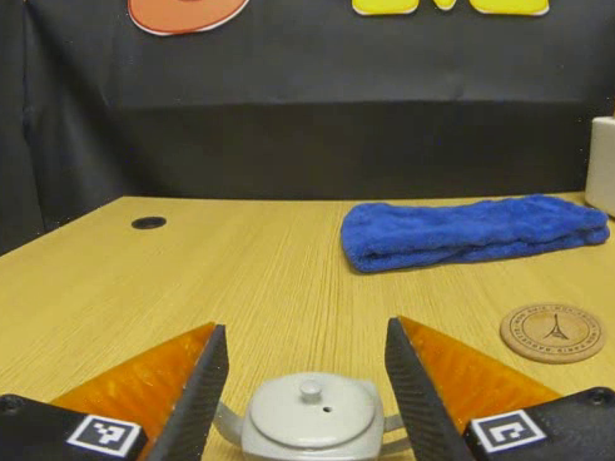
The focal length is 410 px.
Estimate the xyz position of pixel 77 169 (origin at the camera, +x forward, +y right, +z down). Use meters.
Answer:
(0.732, -0.484, -0.126)

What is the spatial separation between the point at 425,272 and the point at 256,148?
394 mm

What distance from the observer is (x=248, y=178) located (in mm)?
690

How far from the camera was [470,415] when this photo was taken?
8.6 centimetres

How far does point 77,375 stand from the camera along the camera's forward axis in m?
0.23

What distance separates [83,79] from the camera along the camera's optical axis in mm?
650

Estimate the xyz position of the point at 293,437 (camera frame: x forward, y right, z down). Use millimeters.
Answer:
(130, -5, 88)

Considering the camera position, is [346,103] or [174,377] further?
[346,103]

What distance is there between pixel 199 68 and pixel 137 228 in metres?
0.33

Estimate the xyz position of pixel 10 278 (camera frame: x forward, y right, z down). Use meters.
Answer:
(0.356, -0.327, 0.078)

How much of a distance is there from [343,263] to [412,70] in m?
0.37

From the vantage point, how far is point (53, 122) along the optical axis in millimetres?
689

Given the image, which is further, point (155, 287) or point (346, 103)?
point (346, 103)

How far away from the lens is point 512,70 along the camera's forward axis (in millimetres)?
534

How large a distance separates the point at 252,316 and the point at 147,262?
0.575 feet

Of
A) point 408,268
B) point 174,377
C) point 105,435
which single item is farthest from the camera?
point 408,268

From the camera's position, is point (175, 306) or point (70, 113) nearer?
point (175, 306)

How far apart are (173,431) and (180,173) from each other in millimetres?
675

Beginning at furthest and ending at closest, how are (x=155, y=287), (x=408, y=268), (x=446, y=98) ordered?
(x=446, y=98) > (x=408, y=268) > (x=155, y=287)

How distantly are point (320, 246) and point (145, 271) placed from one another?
0.682 ft

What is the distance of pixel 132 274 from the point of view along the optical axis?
40.1cm

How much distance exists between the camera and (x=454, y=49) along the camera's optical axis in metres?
0.54

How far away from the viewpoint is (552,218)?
0.41 meters
